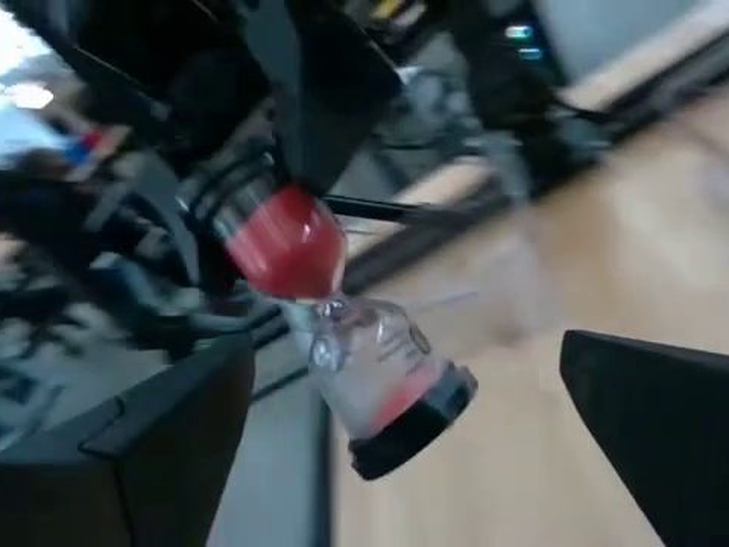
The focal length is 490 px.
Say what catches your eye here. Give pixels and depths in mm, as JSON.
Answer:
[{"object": "hourglass", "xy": [339, 327], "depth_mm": 147}]

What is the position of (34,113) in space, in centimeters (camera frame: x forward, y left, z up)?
(403.1, 271.1, 131.5)

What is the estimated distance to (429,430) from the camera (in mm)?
135

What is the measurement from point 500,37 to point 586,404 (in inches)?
20.30

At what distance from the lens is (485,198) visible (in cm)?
63.9

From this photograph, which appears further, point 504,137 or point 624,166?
point 504,137

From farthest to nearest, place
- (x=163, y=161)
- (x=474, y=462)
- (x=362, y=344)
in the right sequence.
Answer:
(x=474, y=462) > (x=163, y=161) > (x=362, y=344)

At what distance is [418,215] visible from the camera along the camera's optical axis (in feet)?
2.183

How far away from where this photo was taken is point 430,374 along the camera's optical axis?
0.467 ft

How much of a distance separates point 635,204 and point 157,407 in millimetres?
545

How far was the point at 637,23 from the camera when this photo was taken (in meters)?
2.666

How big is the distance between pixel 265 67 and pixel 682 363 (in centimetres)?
15.2

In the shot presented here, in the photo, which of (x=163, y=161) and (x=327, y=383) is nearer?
(x=327, y=383)

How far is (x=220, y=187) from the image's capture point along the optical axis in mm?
151

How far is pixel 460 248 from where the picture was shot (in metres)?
0.636

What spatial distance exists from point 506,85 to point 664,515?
1.741ft

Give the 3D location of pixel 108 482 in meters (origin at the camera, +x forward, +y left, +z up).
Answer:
(0.058, 0.030, -0.025)

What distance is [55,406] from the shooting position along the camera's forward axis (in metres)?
3.047
